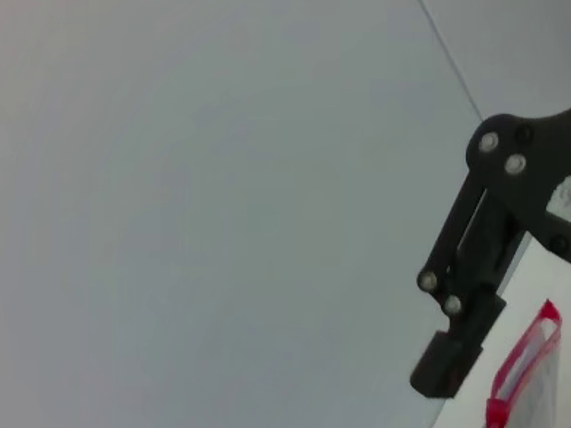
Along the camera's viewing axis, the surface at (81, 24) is 15.9 inches out.
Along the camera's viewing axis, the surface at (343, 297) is 20.2 inches out.
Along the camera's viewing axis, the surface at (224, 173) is 18.0 inches out.
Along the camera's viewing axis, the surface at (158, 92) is 17.0 inches out.
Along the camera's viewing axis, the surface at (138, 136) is 16.6 inches out.
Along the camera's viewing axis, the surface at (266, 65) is 19.1 inches out.
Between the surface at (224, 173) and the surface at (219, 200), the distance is 0.6 inches.
